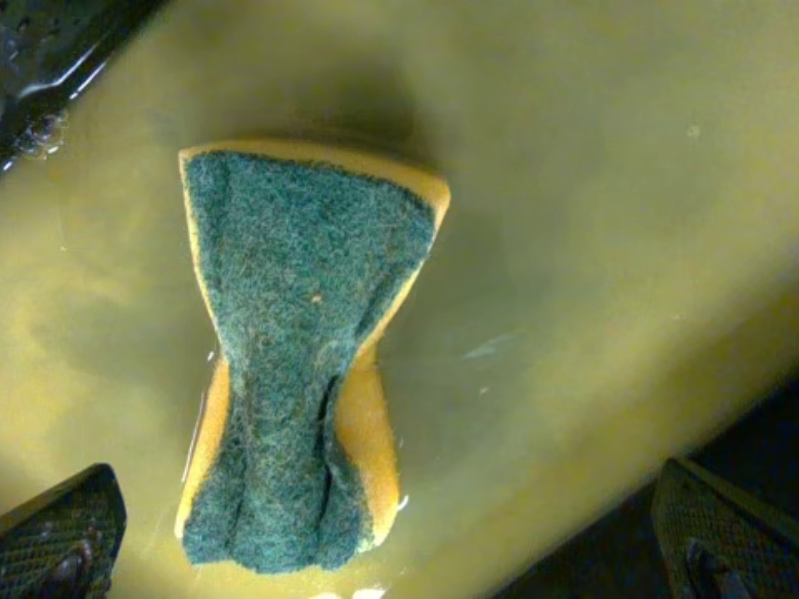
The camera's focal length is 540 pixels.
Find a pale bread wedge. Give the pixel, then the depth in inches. This image doesn't seem to have a pale bread wedge in it.
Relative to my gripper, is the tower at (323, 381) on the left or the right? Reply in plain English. I can't spot any tower.
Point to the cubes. I can't see the cubes here.
